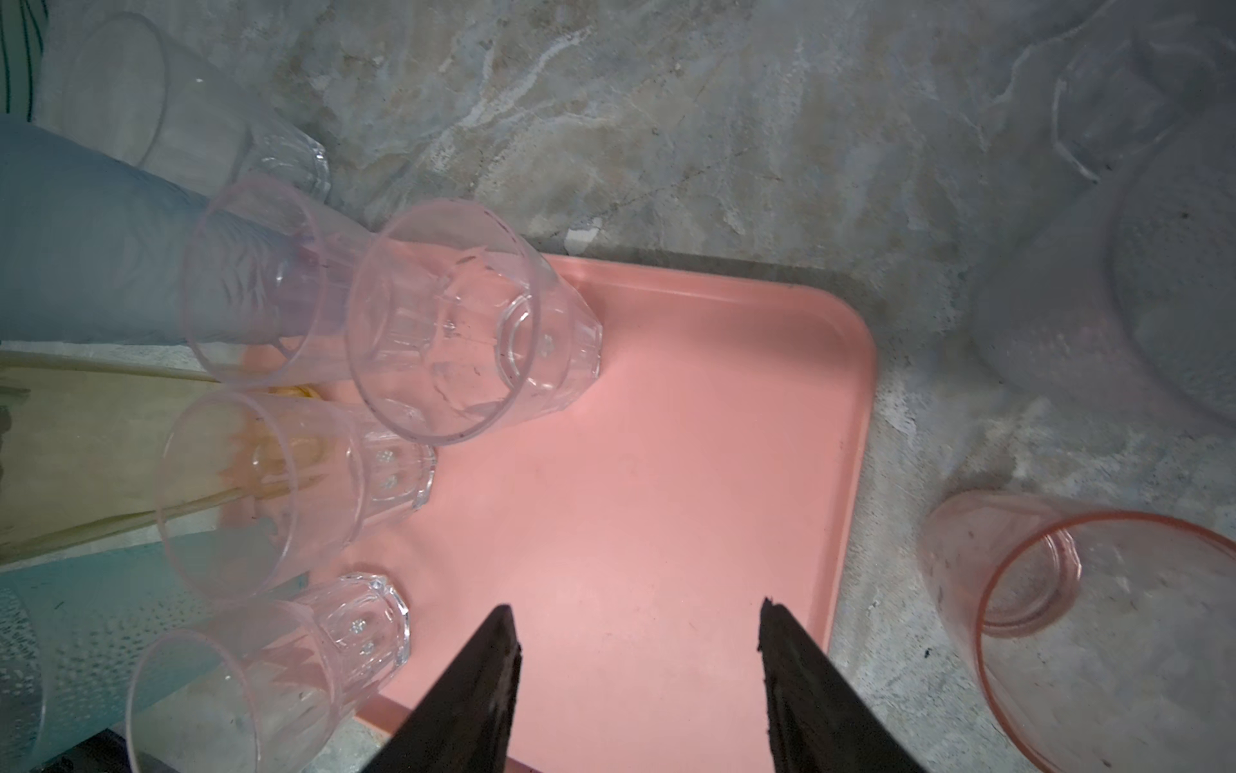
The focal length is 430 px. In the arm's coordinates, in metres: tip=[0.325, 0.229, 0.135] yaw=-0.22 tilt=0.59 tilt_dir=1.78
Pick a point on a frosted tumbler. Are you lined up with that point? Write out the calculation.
Frosted tumbler: at (1083, 597)
Going straight down, the gripper lands at: (699, 506)
Error right in the image ≈ 0.157 m
Error up in the image ≈ -0.025 m
Image right, in the arm's axes = (cos(yaw), sin(yaw)) = (cos(-0.22), sin(-0.22)) = (0.976, -0.218)
Image up, in the arm's axes = (-sin(yaw), cos(yaw)) = (0.218, 0.976)
Move = error right × image right + error up × image up = 0.157 × (0.976, -0.218) + (-0.025) × (0.218, 0.976) = (0.148, -0.059) m
Target = tip + move = (0.325, 0.229) + (0.148, -0.059) = (0.473, 0.170) m
Distance to move = √(0.148² + (-0.059)²) = 0.159 m
Lined up (within 0.02 m)? 0.159 ≥ 0.02, so no
